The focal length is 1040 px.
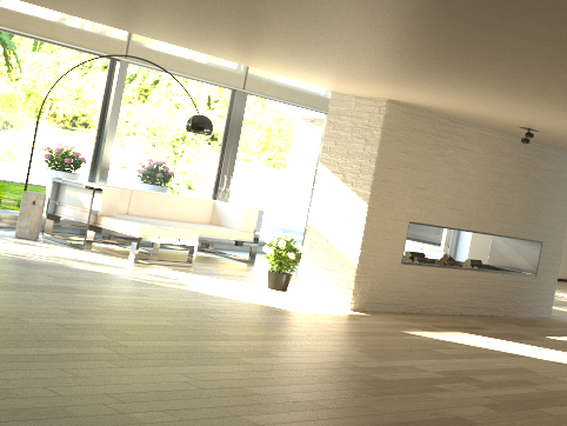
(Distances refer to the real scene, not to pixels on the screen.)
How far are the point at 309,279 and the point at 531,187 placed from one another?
3066mm

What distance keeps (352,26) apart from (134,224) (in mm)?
5396

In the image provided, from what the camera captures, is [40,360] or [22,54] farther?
[22,54]

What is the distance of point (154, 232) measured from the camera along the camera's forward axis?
10540 millimetres

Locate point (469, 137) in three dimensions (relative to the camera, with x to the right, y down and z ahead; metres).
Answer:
(1.88, -0.77, 10.41)

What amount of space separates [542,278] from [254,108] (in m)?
4.47

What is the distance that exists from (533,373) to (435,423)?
246cm

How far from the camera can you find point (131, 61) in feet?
40.3

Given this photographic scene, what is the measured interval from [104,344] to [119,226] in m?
4.71

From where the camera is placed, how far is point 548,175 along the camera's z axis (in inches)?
458

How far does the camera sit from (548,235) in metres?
11.8

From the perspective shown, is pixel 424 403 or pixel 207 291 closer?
pixel 424 403

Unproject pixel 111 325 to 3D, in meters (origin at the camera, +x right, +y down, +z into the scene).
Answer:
(-1.06, 0.70, 6.65)

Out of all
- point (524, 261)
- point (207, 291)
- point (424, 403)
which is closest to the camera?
point (424, 403)

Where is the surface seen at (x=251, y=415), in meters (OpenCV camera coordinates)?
(-0.14, 0.93, 4.83)

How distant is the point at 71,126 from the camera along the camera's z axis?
475 inches

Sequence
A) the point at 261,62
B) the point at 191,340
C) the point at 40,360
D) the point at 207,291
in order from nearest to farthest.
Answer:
the point at 40,360, the point at 191,340, the point at 261,62, the point at 207,291

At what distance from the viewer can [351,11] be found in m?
5.06

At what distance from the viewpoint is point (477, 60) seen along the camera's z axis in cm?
588

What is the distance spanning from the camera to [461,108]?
29.5ft

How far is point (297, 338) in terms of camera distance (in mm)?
7357

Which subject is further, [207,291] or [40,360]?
[207,291]

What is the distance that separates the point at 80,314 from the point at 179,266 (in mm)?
3964
